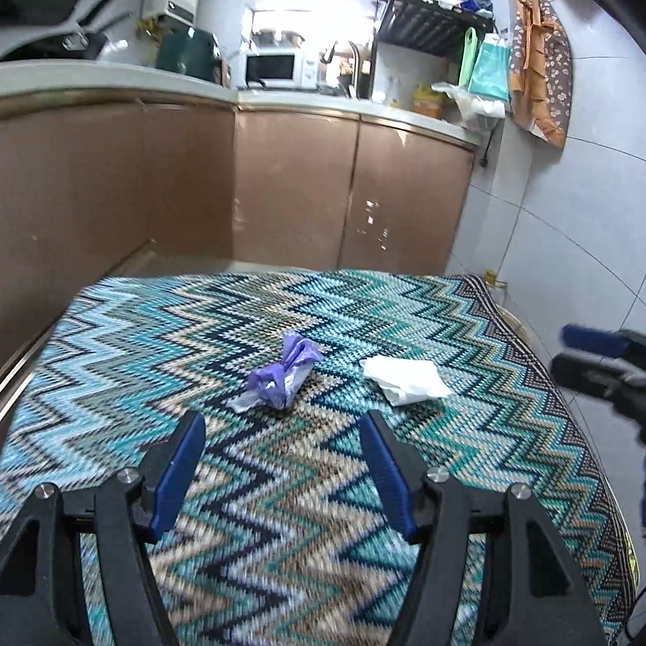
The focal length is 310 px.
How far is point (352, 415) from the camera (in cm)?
23.5
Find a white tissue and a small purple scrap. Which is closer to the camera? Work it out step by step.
White tissue: at (404, 380), depth: about 24.6 cm
Small purple scrap: at (275, 384), depth: about 21.6 cm
Depths: 21.6 < 24.6
Answer: small purple scrap
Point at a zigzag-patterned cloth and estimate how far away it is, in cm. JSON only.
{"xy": [282, 548], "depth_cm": 14.9}
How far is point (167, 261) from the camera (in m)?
0.704
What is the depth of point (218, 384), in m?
0.248
